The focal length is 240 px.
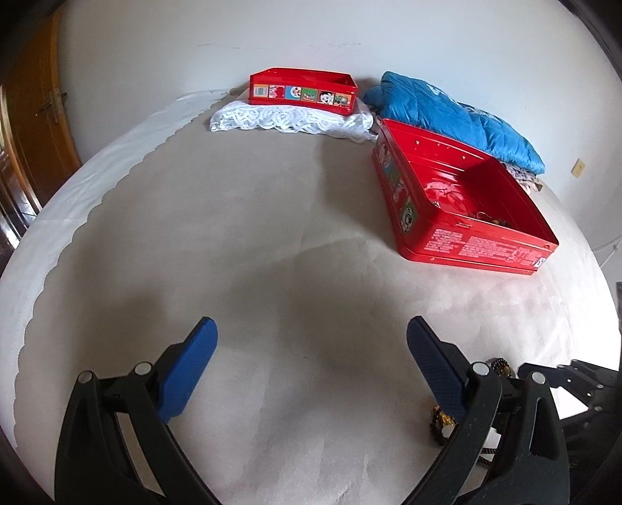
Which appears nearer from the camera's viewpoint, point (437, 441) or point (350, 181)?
point (437, 441)

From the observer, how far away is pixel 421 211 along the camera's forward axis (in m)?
0.194

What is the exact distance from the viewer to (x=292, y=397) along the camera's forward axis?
0.139m

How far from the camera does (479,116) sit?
0.387 meters

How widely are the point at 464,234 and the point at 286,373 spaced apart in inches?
7.78

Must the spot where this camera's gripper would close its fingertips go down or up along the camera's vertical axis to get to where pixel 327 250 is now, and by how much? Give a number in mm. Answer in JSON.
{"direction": "up", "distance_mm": 39}

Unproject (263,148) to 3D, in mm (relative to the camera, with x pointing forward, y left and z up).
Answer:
(339, 76, 165)

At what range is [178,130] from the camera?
0.384 meters

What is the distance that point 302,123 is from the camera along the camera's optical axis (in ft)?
1.267

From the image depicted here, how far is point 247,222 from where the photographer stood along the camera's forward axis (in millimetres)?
235

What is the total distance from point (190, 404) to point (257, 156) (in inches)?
12.42

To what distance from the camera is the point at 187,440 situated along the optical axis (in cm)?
10.7

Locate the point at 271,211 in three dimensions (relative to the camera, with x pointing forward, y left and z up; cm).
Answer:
(24.9, 4.4, 4.7)

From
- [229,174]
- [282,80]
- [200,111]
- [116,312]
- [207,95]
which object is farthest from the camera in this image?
[207,95]

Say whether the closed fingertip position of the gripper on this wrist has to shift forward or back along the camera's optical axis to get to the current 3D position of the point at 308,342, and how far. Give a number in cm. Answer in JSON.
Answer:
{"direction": "forward", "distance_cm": 3.6}

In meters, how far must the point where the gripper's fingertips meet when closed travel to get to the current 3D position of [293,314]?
0.052

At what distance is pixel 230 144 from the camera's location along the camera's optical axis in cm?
34.3

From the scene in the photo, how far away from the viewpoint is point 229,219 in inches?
9.26

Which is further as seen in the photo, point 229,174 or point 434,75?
point 434,75

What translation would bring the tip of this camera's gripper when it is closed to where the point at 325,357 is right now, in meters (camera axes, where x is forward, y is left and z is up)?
(0.029, -0.009, -0.038)

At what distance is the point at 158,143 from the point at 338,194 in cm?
35.9

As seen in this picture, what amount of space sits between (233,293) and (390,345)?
0.131 metres

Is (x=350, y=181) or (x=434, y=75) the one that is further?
(x=434, y=75)

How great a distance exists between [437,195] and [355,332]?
0.263 metres

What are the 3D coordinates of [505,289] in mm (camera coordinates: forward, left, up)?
(219, -235, -41)

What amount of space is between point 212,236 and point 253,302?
8.4 centimetres

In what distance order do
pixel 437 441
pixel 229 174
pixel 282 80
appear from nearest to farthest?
pixel 437 441 < pixel 229 174 < pixel 282 80
